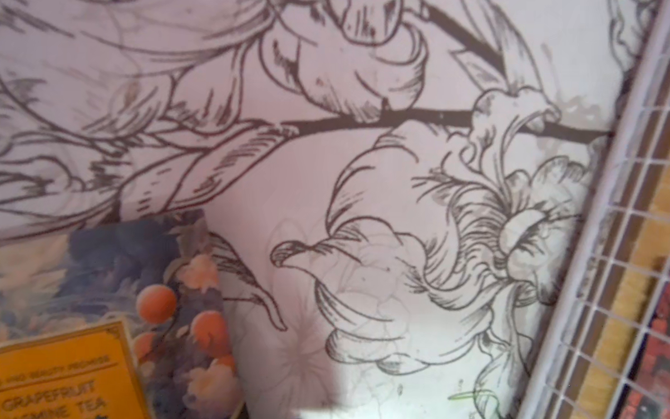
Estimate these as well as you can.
**Estimate the distance between the camera and the surface at column 124, row 183. Give it in millimetres. Digits only.**
78

**In the actual world, the surface at column 124, row 183 is how far from the orange-labelled tea bag seen at column 56, row 412 in millimetres? Digits only.**
48

**distance camera the orange-labelled tea bag seen at column 56, row 412
Give it in millimetres. Digits only.**
77

**Is the surface at column 665, row 247 more than 200 mm from where the picture was taken? Answer yes or no.**
No.

**The surface at column 432, row 366 and the surface at column 203, row 14: which one is nearer to the camera?**
surface at column 203, row 14

**Is the camera more than 50 mm away from the surface at column 67, row 338? Answer yes or no.**
Yes.

